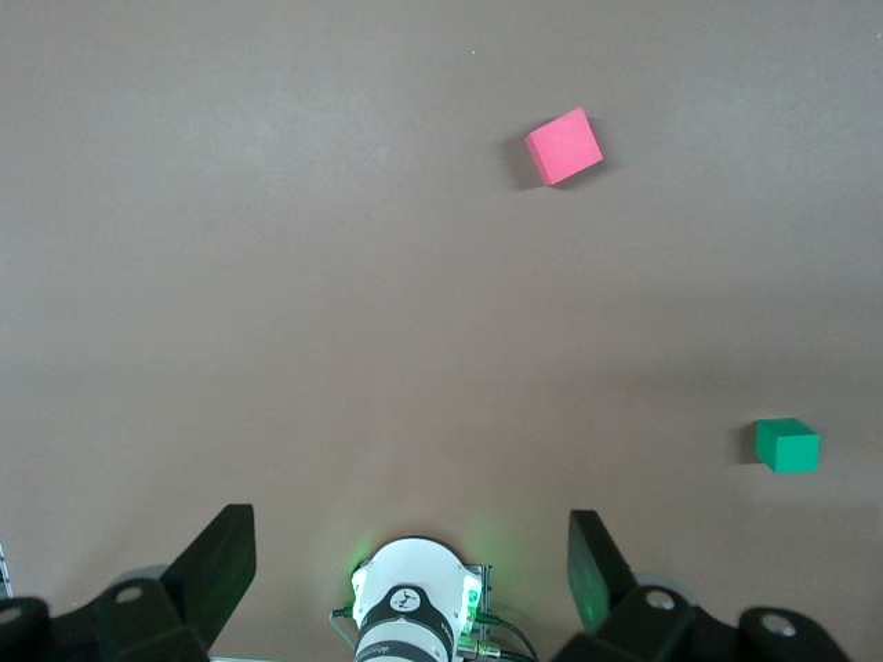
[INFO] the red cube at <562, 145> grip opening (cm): 6.9
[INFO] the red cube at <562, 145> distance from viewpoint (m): 0.564
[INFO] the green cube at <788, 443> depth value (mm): 642
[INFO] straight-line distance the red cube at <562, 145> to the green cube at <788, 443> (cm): 44.9
